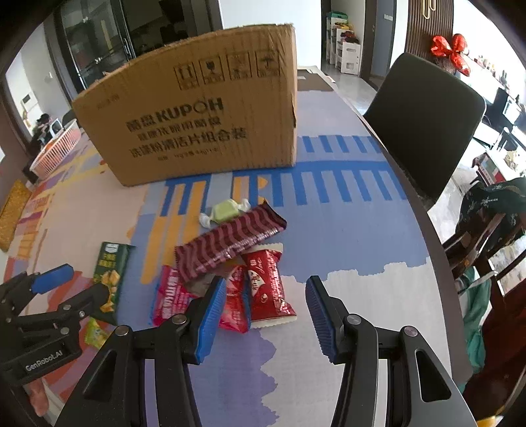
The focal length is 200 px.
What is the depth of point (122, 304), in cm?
15.1
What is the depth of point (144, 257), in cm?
17.7
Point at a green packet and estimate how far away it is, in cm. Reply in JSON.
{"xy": [112, 260], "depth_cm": 16.3}
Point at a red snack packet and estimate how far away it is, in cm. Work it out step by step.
Position in the image: (198, 257)
Edge pixels: (176, 267), (277, 214)
Size in the image = √((277 − 176)² + (267 − 214)²) = 114 px
Actual size ≈ 9.7 cm
Distance from the camera = focal length × actual size / size in the image = 200 × 9.7 / 114 = 17.0 cm
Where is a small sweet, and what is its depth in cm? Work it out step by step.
Position in the image: (229, 208)
Edge pixels: (199, 222), (248, 200)
Size in the image = √((248 − 199)² + (222 − 200)²) = 54 px
Actual size ≈ 5.2 cm
Distance from the camera = focal length × actual size / size in the image = 200 × 5.2 / 54 = 19.3 cm
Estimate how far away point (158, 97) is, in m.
0.132
